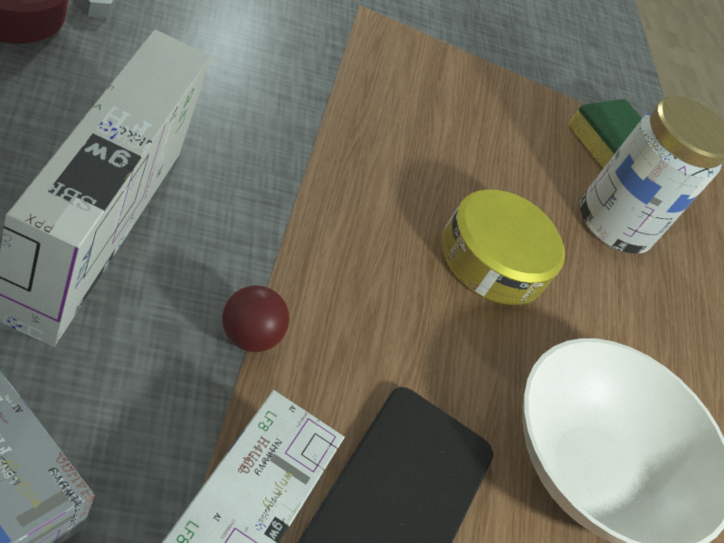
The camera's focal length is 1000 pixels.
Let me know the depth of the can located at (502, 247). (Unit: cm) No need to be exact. 69cm.
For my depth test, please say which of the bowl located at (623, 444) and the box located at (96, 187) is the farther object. The bowl.
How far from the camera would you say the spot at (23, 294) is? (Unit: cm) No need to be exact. 53cm.
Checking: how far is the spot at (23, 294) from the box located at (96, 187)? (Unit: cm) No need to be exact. 7cm.
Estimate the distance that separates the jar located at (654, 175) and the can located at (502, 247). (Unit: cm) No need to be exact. 13cm.
